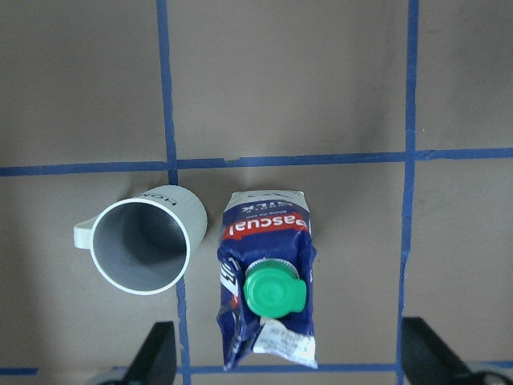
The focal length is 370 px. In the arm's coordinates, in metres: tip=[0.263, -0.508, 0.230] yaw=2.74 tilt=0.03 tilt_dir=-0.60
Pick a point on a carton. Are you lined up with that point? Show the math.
Carton: at (267, 280)
Going straight down, the gripper lands at: (281, 272)
Error right in the image ≈ -0.009 m
Error up in the image ≈ -0.005 m
Image right, in the arm's axes = (cos(yaw), sin(yaw)) = (cos(2.74), sin(2.74)) = (-0.920, 0.391)
Image up, in the arm's axes = (-sin(yaw), cos(yaw)) = (-0.391, -0.920)
Move = error right · image right + error up · image up = -0.009 · (-0.920, 0.391) + (-0.005) · (-0.391, -0.920) = (0.010, 0.001) m
New position = tip + move = (0.263, -0.508) + (0.010, 0.001) = (0.273, -0.507) m
Distance to move = √(0.010² + 0.001²) = 0.010 m
Lined up (within 0.02 m)? 0.010 < 0.02, so yes
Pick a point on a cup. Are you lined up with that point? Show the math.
Cup: at (140, 245)
Going straight down, the gripper lands at: (281, 272)
Error right in the image ≈ -0.142 m
Error up in the image ≈ -0.018 m, after correcting for the viewing angle (in raw pixels, the point is above the landing spot)
Image right, in the arm's axes = (cos(yaw), sin(yaw)) = (cos(2.74), sin(2.74)) = (-0.920, 0.391)
Image up, in the arm's axes = (-sin(yaw), cos(yaw)) = (-0.391, -0.920)
Move = error right · image right + error up · image up = -0.142 · (-0.920, 0.391) + (-0.018) · (-0.391, -0.920) = (0.138, -0.039) m
New position = tip + move = (0.263, -0.508) + (0.138, -0.039) = (0.401, -0.547) m
Distance to move = √(0.138² + (-0.039)²) = 0.143 m
Lined up (within 0.02 m)? 0.143 ≥ 0.02, so no
